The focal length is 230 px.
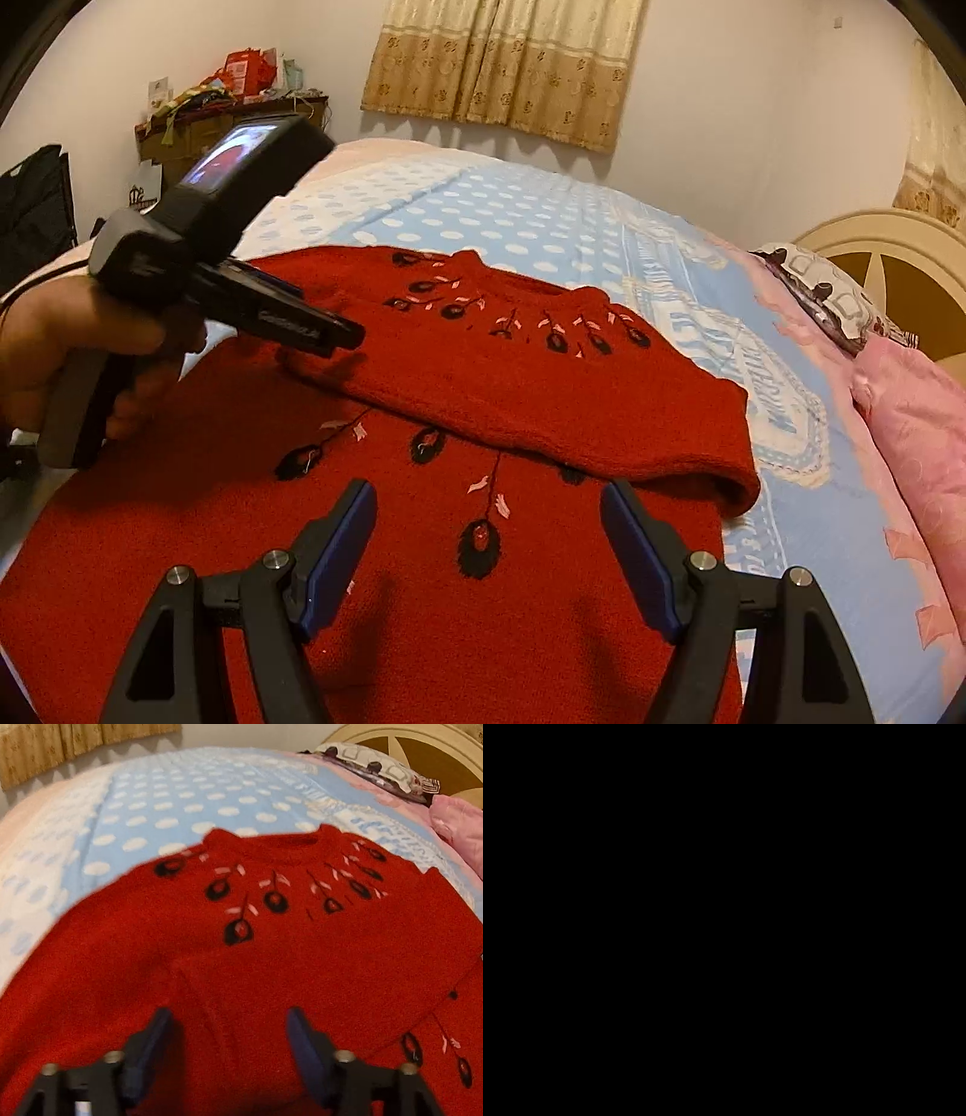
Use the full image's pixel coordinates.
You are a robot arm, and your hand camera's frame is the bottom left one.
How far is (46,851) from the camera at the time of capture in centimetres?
25.0

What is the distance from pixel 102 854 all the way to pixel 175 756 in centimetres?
70.8

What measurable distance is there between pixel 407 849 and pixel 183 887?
38.2cm

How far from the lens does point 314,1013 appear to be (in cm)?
12.1

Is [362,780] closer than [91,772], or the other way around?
[91,772]

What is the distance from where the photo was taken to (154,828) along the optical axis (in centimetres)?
27.5

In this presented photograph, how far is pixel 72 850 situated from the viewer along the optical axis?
24.2 cm

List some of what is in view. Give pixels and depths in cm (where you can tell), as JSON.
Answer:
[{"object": "red knitted sweater", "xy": [312, 959], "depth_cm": 14.7}, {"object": "patterned pillow", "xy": [376, 768]}, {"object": "cream headboard", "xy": [444, 757]}]

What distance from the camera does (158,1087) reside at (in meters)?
0.088

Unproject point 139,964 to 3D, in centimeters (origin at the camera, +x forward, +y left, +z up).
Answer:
(13.6, 6.5, -2.7)

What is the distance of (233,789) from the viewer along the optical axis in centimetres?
38.7

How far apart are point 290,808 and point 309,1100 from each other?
0.370 metres

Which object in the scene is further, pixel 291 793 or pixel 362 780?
pixel 362 780

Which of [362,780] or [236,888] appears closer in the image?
[236,888]

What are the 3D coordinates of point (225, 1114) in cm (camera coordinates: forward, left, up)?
(8.2, 0.6, -9.1)

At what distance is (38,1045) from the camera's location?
85 mm

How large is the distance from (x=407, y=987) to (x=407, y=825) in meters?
0.494

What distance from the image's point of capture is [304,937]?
16.1 centimetres
